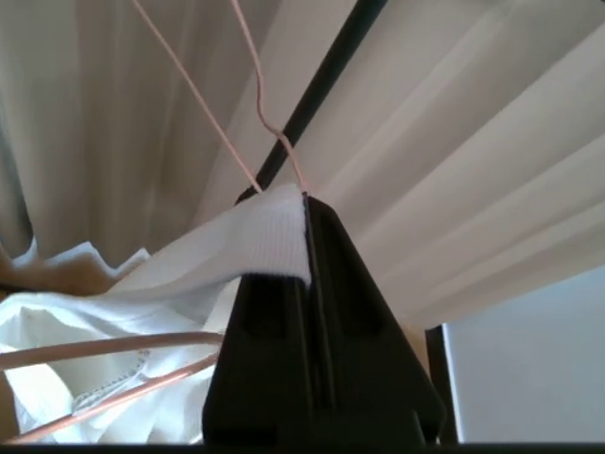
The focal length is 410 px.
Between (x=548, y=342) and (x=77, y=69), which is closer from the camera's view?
(x=77, y=69)

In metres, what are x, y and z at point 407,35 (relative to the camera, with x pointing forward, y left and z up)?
(0.556, -0.140, 0.257)

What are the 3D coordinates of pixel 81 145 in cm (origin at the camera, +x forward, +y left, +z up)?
(75.3, 43.3, 15.9)

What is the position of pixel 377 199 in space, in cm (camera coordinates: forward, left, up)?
(86.7, -15.3, 5.7)

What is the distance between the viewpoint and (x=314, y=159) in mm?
778

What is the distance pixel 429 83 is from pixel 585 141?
28.5 cm

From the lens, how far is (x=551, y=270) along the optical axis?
102.6cm

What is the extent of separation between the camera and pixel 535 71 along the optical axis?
585mm

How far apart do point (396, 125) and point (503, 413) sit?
0.957m

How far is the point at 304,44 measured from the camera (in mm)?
554

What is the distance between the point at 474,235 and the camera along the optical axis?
94.8 cm

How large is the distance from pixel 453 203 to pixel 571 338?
0.542m

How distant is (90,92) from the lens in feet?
2.093

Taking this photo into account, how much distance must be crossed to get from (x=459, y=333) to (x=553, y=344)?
1.019 feet

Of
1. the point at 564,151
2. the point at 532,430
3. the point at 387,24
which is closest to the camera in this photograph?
the point at 387,24

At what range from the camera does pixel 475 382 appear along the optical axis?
51.16 inches

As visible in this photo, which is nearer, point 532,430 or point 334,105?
point 334,105

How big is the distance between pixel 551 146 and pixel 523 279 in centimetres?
47.6

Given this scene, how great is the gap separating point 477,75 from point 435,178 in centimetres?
23.8

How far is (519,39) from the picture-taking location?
1.790 ft

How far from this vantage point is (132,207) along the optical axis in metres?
0.935

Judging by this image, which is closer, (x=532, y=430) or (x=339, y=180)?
(x=339, y=180)

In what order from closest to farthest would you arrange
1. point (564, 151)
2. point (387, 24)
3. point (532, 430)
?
point (387, 24) → point (564, 151) → point (532, 430)
